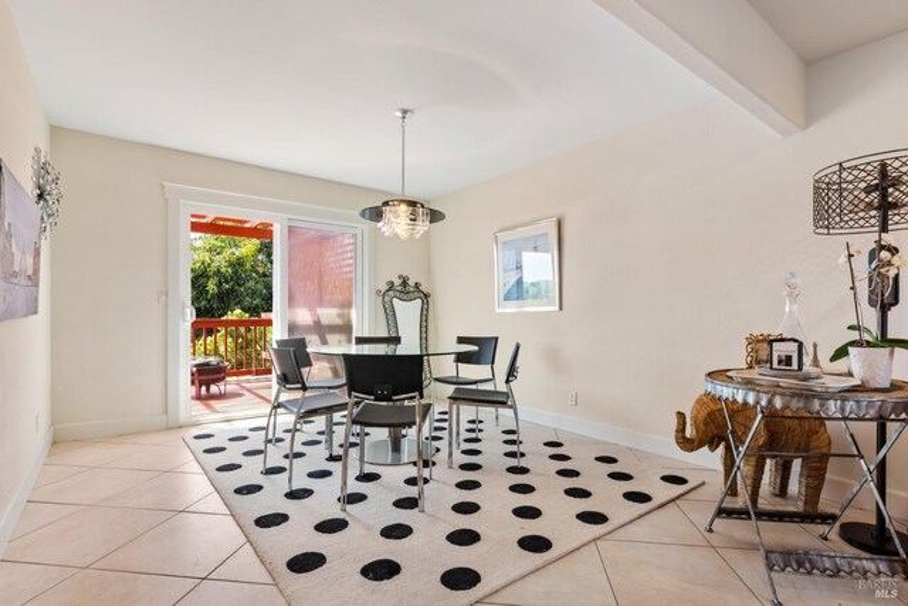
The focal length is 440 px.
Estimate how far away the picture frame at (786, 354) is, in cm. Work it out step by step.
Opposite edges: (768, 354), (804, 354)
Actual span ≈ 13.8 cm
Span in the image = 804 - 768 = 36 px
Depth = focal length · actual span / span in the image = 440 · 13.8 / 36 = 168.7 cm
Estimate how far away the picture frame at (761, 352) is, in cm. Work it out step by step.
Opposite edges: (761, 332), (761, 366)
Actual span ≈ 16.2 cm
Span in the image = 366 - 332 = 34 px
Depth = focal length · actual span / span in the image = 440 · 16.2 / 34 = 209.6 cm
